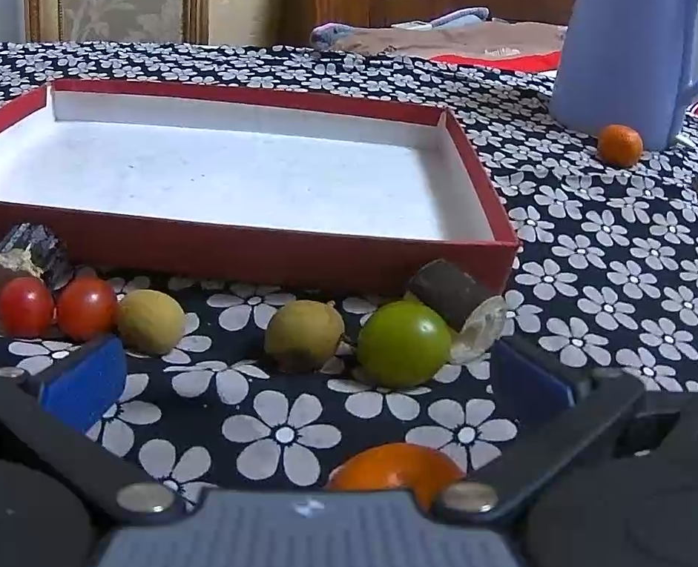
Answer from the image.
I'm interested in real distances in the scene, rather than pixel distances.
(1) How far is the spot at (647,180) away from the spot at (61,187)?
Solution: The distance is about 43.2 cm.
(2) Is the spot at (647,180) less than 72 cm out from the lens?
Solution: Yes.
(3) Please compute the straight-line distance between the spot at (475,388) and the spot at (305,354).
Solution: They're about 6.7 cm apart.
